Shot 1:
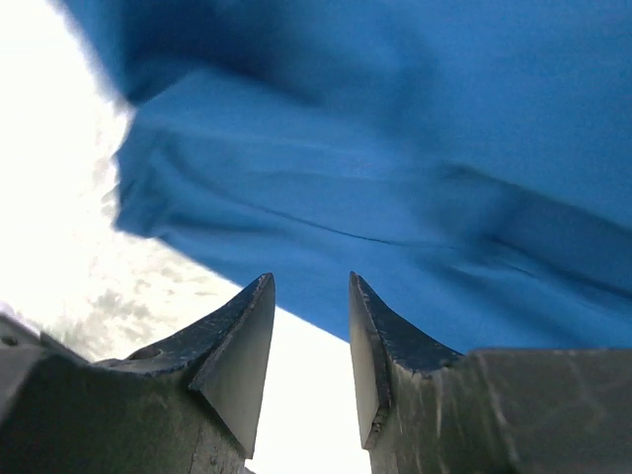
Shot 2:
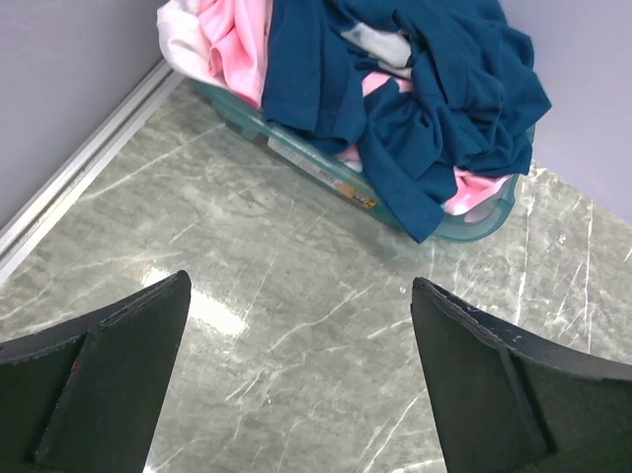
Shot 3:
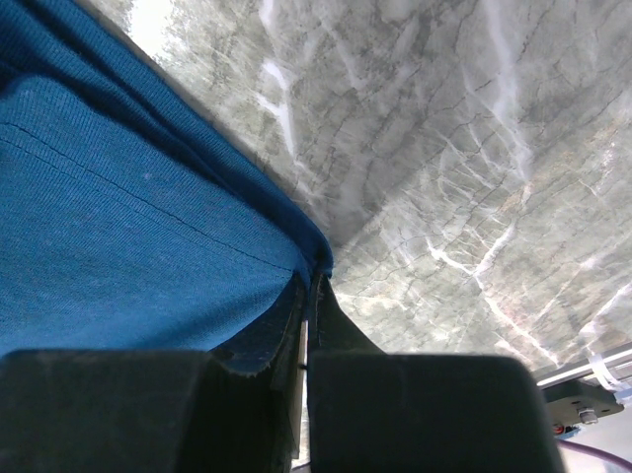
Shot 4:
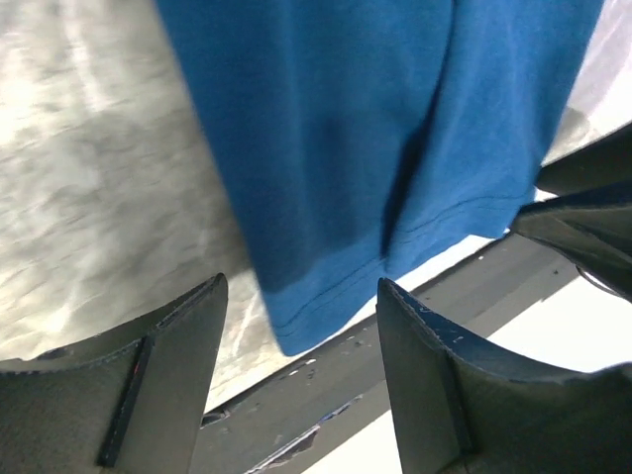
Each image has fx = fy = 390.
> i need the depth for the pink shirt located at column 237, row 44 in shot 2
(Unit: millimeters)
309 mm.
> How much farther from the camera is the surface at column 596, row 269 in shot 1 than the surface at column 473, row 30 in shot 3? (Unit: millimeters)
84 mm.
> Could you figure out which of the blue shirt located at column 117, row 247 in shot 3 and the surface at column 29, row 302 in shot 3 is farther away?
The surface at column 29, row 302 in shot 3.
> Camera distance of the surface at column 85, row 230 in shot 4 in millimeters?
114 mm.
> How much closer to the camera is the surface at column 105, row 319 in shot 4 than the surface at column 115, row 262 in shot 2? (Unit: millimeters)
217 mm.
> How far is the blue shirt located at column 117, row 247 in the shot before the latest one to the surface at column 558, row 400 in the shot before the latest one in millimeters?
286 mm.
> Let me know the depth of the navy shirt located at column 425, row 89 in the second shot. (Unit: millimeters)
334 mm.
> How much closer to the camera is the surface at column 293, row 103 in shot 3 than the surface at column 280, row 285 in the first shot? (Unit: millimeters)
155 mm.
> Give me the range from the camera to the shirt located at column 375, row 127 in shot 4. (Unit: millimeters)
146 mm.
